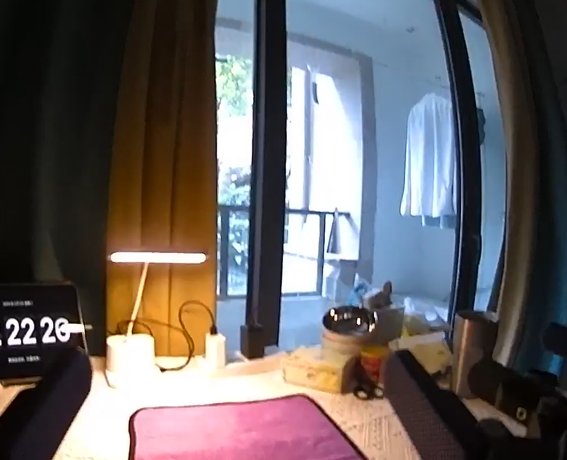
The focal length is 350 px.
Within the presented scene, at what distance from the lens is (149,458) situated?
34.5 centimetres

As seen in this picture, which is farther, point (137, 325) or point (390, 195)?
point (390, 195)

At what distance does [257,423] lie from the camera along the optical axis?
465 millimetres

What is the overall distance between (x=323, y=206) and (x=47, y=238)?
2367 millimetres

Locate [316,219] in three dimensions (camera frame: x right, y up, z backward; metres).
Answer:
(0.257, 0.084, -2.736)

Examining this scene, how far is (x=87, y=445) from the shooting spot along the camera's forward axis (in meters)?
0.343

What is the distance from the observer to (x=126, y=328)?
0.626 m

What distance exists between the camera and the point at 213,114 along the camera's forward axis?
63.7cm

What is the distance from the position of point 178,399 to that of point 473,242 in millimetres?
1173

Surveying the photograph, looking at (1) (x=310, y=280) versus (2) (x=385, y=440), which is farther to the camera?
(1) (x=310, y=280)

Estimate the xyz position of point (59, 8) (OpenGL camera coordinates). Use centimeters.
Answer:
(-42.4, 46.4, -49.4)

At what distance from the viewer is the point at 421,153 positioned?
207.5cm

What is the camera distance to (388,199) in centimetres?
253.8

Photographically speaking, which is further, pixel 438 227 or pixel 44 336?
pixel 438 227

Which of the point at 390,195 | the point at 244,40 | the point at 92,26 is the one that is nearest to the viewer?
the point at 92,26

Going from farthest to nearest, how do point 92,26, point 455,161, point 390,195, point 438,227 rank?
1. point 390,195
2. point 438,227
3. point 455,161
4. point 92,26

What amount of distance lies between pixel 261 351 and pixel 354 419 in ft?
0.847

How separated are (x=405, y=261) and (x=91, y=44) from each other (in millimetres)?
2499

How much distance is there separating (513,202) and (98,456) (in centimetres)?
137.6

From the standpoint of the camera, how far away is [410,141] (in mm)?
2151

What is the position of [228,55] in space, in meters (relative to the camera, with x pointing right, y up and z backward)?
(-0.138, 0.484, -0.879)

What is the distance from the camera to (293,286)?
280.9 cm

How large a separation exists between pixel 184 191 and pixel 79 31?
0.411 m
